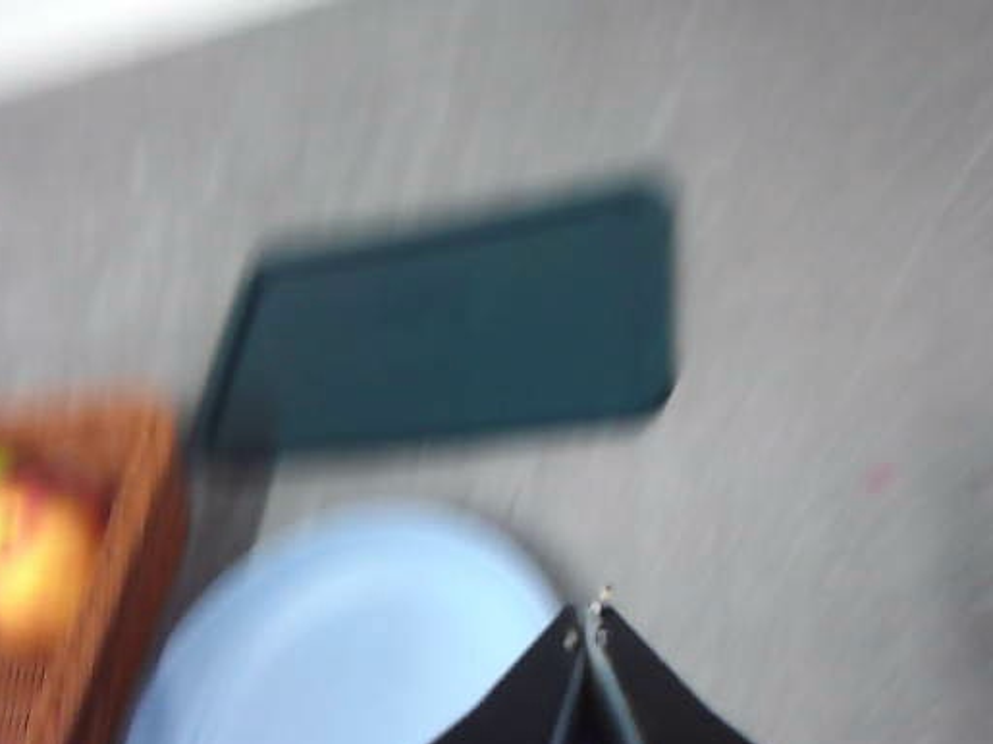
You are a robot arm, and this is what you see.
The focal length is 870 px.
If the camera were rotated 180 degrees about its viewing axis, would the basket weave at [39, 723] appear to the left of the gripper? No.
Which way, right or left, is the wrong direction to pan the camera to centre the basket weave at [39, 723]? Right.
